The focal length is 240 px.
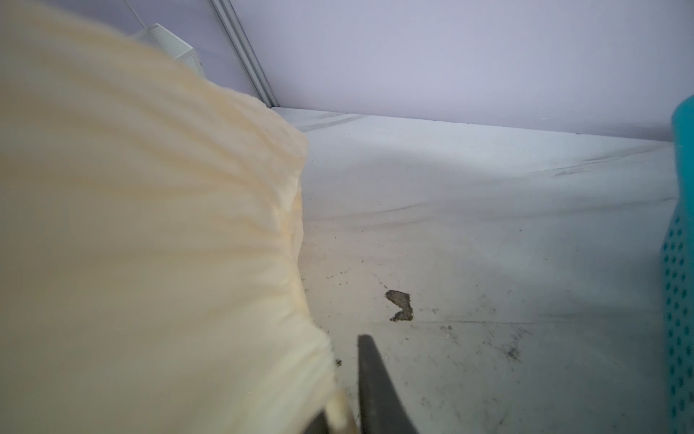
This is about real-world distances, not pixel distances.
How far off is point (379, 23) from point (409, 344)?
1.298 feet

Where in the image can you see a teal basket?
(682, 263)

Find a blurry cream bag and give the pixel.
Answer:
(150,225)

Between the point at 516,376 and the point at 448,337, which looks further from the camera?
the point at 448,337

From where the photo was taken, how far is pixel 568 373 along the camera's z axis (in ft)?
0.542

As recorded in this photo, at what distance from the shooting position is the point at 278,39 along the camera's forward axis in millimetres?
500

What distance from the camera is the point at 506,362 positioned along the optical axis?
0.589 ft

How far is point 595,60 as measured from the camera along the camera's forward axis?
0.254m

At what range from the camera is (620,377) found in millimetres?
157

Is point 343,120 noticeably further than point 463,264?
Yes

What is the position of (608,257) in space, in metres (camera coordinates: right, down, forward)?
(0.217, 0.036, 0.198)

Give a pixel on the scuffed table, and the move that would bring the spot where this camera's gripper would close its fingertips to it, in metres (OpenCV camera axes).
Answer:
(488,225), offset (0.151, -0.036, 0.155)

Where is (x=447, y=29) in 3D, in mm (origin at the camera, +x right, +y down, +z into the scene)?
(135, -218, 313)

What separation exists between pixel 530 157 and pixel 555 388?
0.726 feet

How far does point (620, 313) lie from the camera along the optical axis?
6.90 inches

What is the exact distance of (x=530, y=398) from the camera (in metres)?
0.164

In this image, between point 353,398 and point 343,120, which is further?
point 343,120

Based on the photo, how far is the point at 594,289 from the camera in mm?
188

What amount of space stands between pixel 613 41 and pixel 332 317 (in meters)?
0.377

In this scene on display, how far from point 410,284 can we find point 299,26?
46.1 cm
